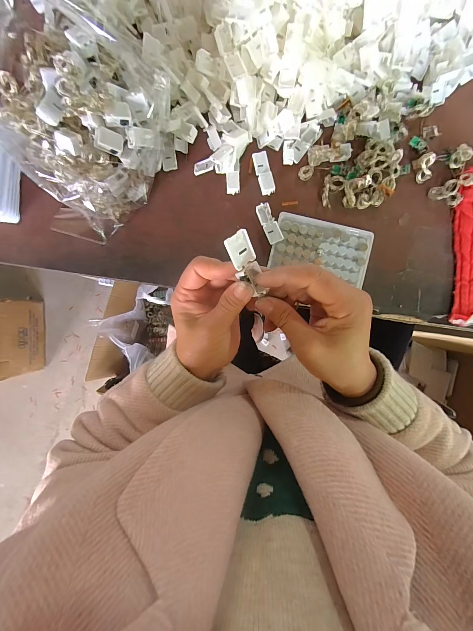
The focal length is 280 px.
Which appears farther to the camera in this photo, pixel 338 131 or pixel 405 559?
pixel 338 131

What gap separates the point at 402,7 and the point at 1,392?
5.036 feet

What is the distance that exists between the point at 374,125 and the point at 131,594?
0.53 meters

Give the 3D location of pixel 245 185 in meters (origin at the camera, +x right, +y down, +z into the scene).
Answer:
(0.013, -0.181, 0.382)

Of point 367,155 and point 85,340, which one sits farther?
point 85,340

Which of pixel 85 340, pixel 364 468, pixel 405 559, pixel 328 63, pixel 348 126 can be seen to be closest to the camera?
pixel 405 559

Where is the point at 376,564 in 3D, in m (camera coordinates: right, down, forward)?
(0.075, 0.133, 0.147)

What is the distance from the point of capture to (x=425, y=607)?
16.1 centimetres

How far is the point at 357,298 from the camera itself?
8.15 inches

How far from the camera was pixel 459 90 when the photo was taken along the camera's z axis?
1.264 ft

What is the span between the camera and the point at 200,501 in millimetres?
184

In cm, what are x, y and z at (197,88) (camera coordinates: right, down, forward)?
(-4.8, -28.3, 34.4)

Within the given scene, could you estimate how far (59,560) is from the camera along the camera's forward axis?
0.17 m

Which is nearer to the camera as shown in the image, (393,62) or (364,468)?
(364,468)

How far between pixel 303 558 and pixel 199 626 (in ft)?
0.23

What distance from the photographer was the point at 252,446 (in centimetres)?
23.5

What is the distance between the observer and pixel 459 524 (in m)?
0.17

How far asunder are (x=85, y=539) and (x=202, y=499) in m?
0.08

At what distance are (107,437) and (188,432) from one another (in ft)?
0.37

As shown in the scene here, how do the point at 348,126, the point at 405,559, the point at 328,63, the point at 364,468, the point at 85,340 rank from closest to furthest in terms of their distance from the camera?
the point at 405,559 < the point at 364,468 < the point at 328,63 < the point at 348,126 < the point at 85,340

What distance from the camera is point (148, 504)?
199 millimetres

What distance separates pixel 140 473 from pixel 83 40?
1.328ft

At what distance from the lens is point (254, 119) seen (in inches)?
14.03
